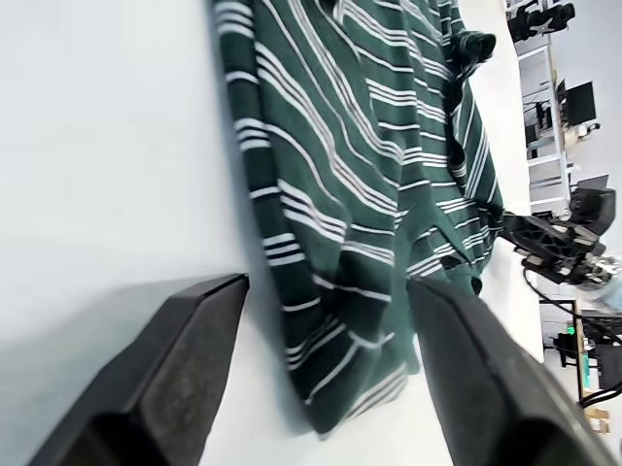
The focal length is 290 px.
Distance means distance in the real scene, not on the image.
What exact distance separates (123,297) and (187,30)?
0.086 m

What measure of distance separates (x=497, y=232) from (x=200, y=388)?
35.9 centimetres

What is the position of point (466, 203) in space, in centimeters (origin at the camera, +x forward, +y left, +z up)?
(29.0, -14.8, 4.9)

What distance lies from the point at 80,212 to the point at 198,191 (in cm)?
3.1

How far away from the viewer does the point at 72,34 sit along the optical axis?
2.87 inches

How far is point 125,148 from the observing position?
0.265 ft

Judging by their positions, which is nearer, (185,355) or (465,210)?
(185,355)

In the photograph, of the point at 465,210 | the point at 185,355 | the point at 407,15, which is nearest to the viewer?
the point at 185,355

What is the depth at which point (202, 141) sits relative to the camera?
95 millimetres

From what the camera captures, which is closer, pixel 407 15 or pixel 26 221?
pixel 26 221

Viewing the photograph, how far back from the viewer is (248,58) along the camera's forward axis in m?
0.102

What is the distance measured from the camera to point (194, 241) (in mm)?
93

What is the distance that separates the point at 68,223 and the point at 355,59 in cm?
14.5

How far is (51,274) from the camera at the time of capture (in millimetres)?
69

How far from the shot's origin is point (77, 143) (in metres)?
0.073

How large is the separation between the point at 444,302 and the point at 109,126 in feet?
0.323

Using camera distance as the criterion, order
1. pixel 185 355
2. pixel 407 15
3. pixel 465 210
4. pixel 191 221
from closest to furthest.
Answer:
1. pixel 185 355
2. pixel 191 221
3. pixel 407 15
4. pixel 465 210

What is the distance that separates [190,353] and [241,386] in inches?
1.66

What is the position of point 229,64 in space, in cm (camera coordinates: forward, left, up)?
(10.2, 3.0, 6.5)

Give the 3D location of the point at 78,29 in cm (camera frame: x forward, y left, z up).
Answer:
(7.4, 6.1, 5.7)

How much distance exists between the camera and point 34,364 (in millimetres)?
65

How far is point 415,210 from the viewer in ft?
0.624

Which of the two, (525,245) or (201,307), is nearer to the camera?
(201,307)
